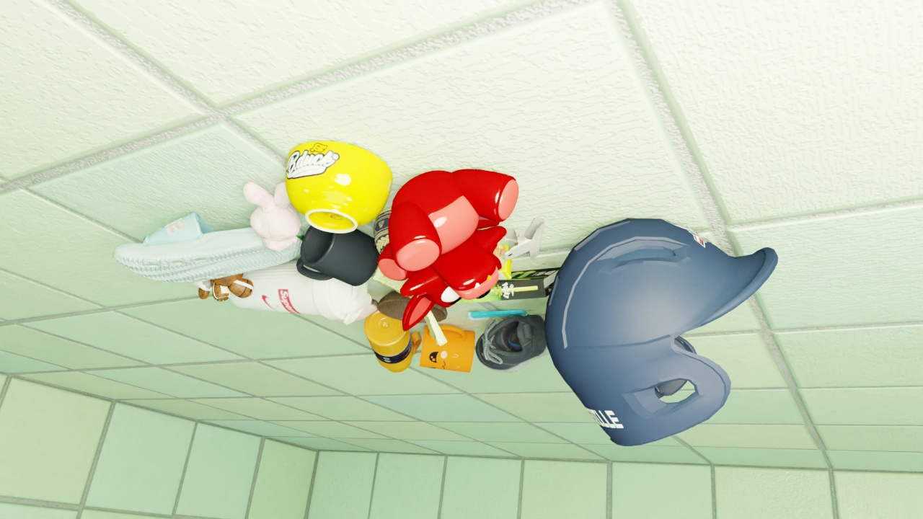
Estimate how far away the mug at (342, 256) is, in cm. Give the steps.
Edge pixels: (297, 261), (377, 261)
True size ≈ 10.7 cm
Size in pixels = 377 - 297 = 80 px
Focal length ≈ 660 px
Depth = focal length × true size / size in pixels = 660 × 10.7 / 80 = 88.3 cm
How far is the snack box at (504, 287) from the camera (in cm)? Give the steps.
Edge pixels: (462, 300), (551, 291)
True size ≈ 12.6 cm
Size in pixels = √((551 - 462)² + (300 - 291)²) = 89 px
Depth = focal length × true size / size in pixels = 660 × 12.6 / 89 = 93.4 cm
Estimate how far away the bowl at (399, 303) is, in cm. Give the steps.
Edge pixels: (380, 299), (443, 320)
True size ≈ 11.0 cm
Size in pixels = √((443 - 380)² + (320 - 299)²) = 66 px
Depth = focal length × true size / size in pixels = 660 × 11.0 / 66 = 110.0 cm
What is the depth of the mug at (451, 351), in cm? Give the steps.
Edge pixels: (421, 348), (474, 348)
True size ≈ 9.9 cm
Size in pixels = 474 - 421 = 53 px
Depth = focal length × true size / size in pixels = 660 × 9.9 / 53 = 123.3 cm
